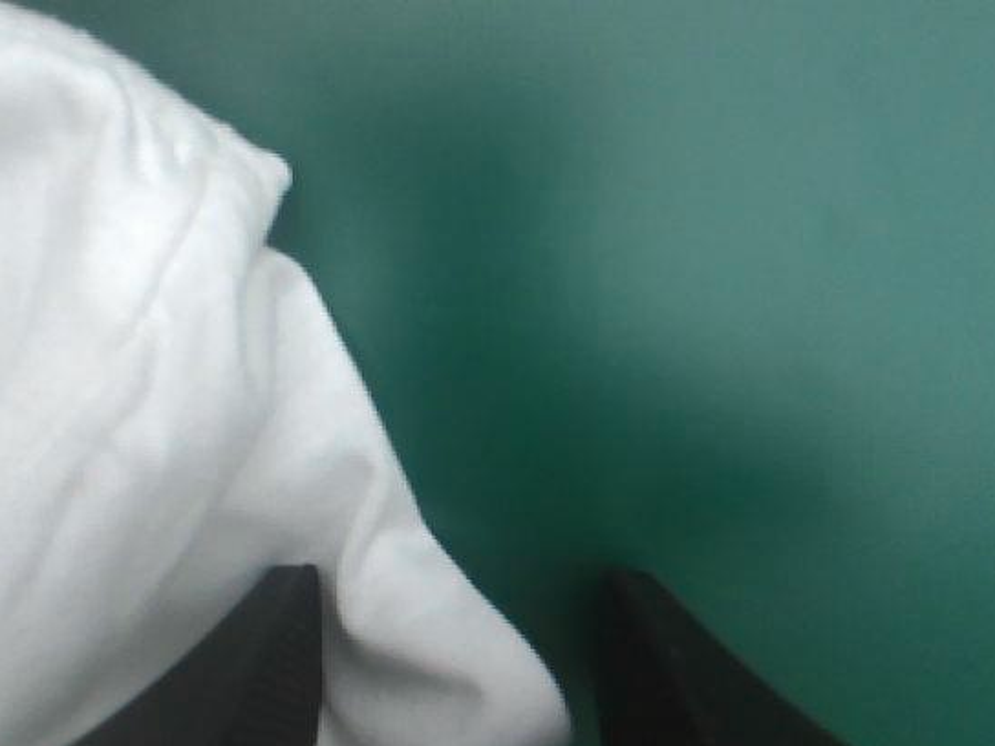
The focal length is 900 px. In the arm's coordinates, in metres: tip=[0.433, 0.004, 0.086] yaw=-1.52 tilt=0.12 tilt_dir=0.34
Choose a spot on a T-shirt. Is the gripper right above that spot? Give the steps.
T-shirt: at (452, 677)
Going straight down, the gripper lands at: (459, 632)
Error right in the picture ~ 0.000 m
Error up in the picture ~ -0.006 m
Picture right, in the arm's axes = (cos(yaw), sin(yaw)) = (cos(-1.52), sin(-1.52)) = (0.051, -0.999)
Picture up, in the arm's axes = (-sin(yaw), cos(yaw)) = (0.999, 0.051)
Move = error right * picture right + error up * picture up = 0.000 * (0.051, -0.999) + (-0.006) * (0.999, 0.051) = (-0.006, 0.000) m
New position = tip + move = (0.433, 0.004) + (-0.006, 0.000) = (0.427, 0.004) m
Distance to move = sqrt((-0.006)**2 + 0.000**2) = 0.006 m
Lined up (within 0.02 m)? 0.006 < 0.02, so yes
